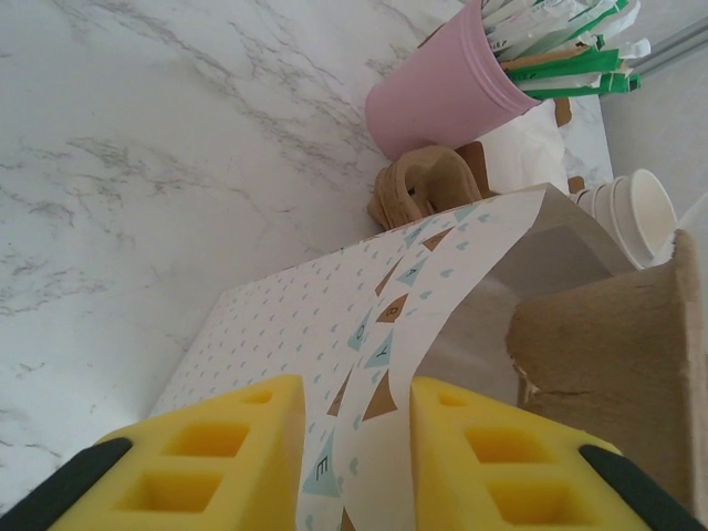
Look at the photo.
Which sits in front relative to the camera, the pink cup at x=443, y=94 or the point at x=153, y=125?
The point at x=153, y=125.
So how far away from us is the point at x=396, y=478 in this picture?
Roughly 0.107 m.
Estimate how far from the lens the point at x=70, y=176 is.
Roughly 0.295 m.
